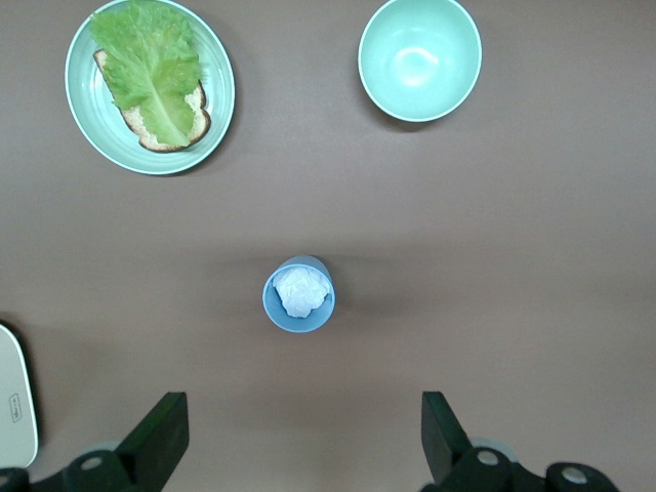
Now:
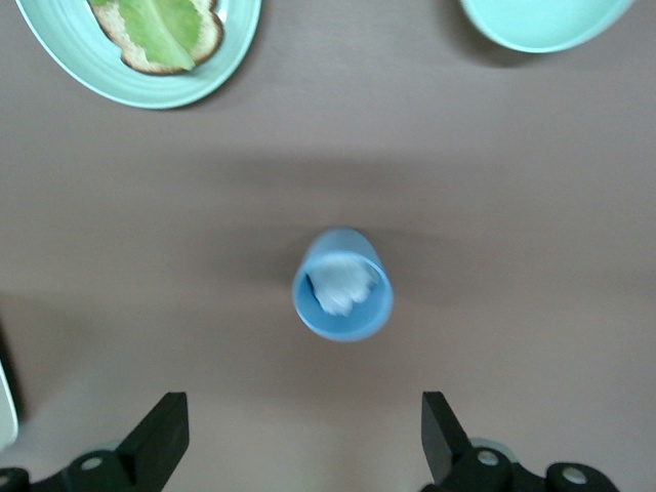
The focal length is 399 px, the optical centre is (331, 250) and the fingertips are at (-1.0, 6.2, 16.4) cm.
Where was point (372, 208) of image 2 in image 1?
[325, 239]
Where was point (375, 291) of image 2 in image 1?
[327, 298]
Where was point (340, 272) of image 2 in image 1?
[299, 281]
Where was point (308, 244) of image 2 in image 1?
[278, 269]
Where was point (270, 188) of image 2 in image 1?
[247, 228]
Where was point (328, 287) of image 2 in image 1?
[290, 295]
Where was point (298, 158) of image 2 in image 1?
[267, 205]
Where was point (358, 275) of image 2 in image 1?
[313, 283]
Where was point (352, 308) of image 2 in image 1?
[310, 311]
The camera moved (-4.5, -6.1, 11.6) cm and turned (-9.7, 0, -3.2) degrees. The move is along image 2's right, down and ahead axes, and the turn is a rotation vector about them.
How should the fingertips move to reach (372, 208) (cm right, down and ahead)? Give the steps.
Match in image 1: (325, 239)
Lens distortion: small
Corrected for the turn = (325, 239) rotated by (9.7, 0, 3.2) degrees = (327, 170)
Shift in x = 327 - 372 = -45 px
Pixels from centre = 327 - 331 = -4 px
Depth = (focal length × move right - pixels from centre × move ahead) / shift = (399 × (-4.5) - (-4) × 11.6) / (-45) = (-1795.5 - (-46.4)) / (-45) = -1749.1 / (-45) = 38.9 cm
Right of the camera = (x - centre x) × depth / focal length = (372 - 331) × 38.9 / 399 = 4.0 cm
Down from the camera = (y - centre y) × depth / focal length = (208 - 250) × 38.9 / 399 = -4.1 cm
Offset = (right, down, depth) - fingertips = (4.0, -4.1, 38.9) - (-1.0, 6.2, 16.4) = (5.0, -10.3, 22.5) cm
Would the fingertips close on that exact spot? no
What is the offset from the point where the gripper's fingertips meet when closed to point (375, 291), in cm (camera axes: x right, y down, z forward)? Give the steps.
Match in image 1: (327, 298)
Lens distortion: small
Corrected for the turn = (327, 298) rotated by (9.7, 0, 3.2) degrees = (326, 230)
Shift in y = 230 - 291 = -61 px
Pixels from centre = 230 - 250 = -20 px
Depth = (focal length × move down - pixels from centre × move ahead) / shift = (399 × (-6.1) - (-20) × 11.6) / (-61) = (-2433.9 - (-232)) / (-61) = -2201.9 / (-61) = 36.1 cm
Right of the camera = (x - centre x) × depth / focal length = (375 - 331) × 36.1 / 399 = 4.0 cm
Down from the camera = (y - centre y) × depth / focal length = (291 - 250) × 36.1 / 399 = 3.7 cm
Offset = (right, down, depth) - fingertips = (4.0, 3.7, 36.1) - (-1.0, 6.2, 16.4) = (5.0, -2.5, 19.7) cm
Would the fingertips close on that exact spot? no
